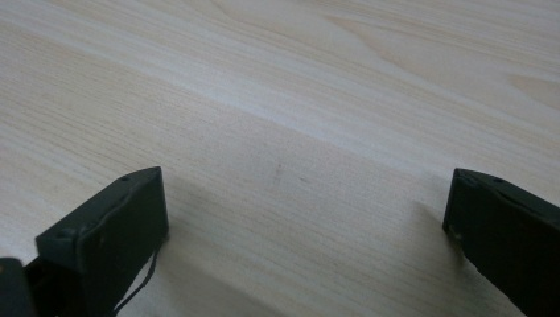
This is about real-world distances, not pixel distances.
- Distance between the spot at pixel <369, 164> and the spot at pixel <219, 46> please
Round it. Don't use digits.
- ten centimetres
- Please tell me the depth of the spot at pixel <291, 87> as seen from the camera. Round it. Don't use digits.
- fifteen centimetres
- The spot at pixel <369, 164> is how far from the camera? Round it. Don't use digits.
- thirteen centimetres
- Tell me the distance between the camera and the spot at pixel <304, 182>. Round it. Don't use digits.
- thirteen centimetres
- Compute the depth of the spot at pixel <468, 237> in camera coordinates. Round it. Don't use digits.
- eight centimetres
